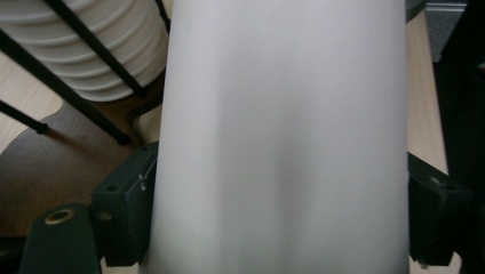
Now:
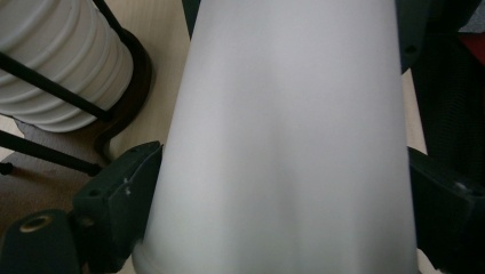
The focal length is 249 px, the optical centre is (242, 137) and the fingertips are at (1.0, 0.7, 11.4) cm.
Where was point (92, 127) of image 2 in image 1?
[126, 100]
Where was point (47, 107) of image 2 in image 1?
[93, 74]
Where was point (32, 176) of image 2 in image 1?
[64, 138]
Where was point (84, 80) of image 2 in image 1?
[132, 52]
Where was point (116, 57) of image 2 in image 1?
[160, 38]
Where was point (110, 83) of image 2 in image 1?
[152, 61]
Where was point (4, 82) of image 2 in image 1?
[66, 41]
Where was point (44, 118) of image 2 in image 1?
[86, 84]
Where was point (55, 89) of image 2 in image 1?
[106, 56]
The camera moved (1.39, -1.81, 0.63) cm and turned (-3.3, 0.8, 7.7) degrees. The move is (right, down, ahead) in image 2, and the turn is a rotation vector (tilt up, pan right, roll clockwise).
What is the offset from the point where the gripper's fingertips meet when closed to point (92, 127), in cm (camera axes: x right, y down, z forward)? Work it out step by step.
Match in image 1: (126, 100)
Lens distortion: small
Without the rotation = (126, 100) rotated by (3.3, -0.8, -7.7) degrees = (116, 101)
Shift in y = 101 - 127 = -26 px
Pixels from centre = 101 - 137 = -36 px
Depth = (focal length * move down - pixels from centre * move ahead) / shift = (249 * (-1.81) - (-36) * 0.63) / (-26) = (-450.69 - (-22.68)) / (-26) = -428.01 / (-26) = 16.5 cm
Right of the camera ~ -10.1 cm
Down from the camera ~ -0.7 cm
Offset = (right, down, depth) - fingertips = (-10.1, -0.7, 16.5) - (1.0, 0.7, 11.4) = (-11.1, -1.4, 5.1) cm
Between the fingers? no
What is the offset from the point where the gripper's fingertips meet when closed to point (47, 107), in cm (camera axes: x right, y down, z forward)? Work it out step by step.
Match in image 1: (93, 74)
Lens distortion: small
Without the rotation = (93, 74) rotated by (3.3, -0.8, -7.7) degrees = (78, 79)
Shift in x = 78 - 47 = 31 px
Pixels from centre = 78 - 242 = -164 px
Depth = (focal length * move right - pixels from centre * move ahead) / shift = (249 * 1.39 - (-164) * 0.63) / 31 = (346.11 - (-103.32)) / 31 = 449.43 / 31 = 14.5 cm
Right of the camera ~ -11.5 cm
Down from the camera ~ -1.7 cm
Offset = (right, down, depth) - fingertips = (-11.5, -1.7, 14.5) - (1.0, 0.7, 11.4) = (-12.5, -2.4, 3.1) cm
Between the fingers? no
